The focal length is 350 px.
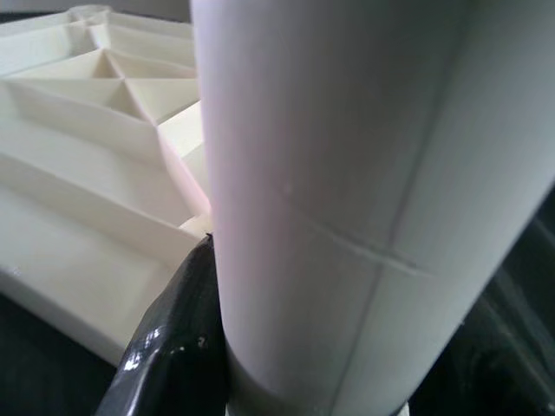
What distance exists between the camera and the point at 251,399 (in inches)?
2.45

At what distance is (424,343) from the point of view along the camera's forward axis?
5.4 cm

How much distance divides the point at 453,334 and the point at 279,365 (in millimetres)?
29

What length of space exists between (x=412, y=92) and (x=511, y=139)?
1.4 cm

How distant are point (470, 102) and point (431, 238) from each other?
1.8 centimetres

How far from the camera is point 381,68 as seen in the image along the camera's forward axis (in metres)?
0.036

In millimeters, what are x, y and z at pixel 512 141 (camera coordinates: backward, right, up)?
(-41, 27, 7)

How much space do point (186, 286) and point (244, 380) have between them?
0.020 meters

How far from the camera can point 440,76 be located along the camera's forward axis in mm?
36

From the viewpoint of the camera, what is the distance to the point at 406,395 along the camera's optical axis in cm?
6.1

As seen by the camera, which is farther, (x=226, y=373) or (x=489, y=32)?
(x=226, y=373)

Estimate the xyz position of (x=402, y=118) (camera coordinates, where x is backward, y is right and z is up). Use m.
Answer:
(-0.038, 0.014, 0.009)

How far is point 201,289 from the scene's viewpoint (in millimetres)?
64

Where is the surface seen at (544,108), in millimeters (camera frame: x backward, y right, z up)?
(-39, 30, 11)

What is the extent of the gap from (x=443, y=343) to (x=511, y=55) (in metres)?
0.044

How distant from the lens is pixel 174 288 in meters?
0.066

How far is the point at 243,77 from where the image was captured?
0.043 meters

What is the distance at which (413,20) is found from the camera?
3.4 centimetres

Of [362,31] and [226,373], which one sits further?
[226,373]
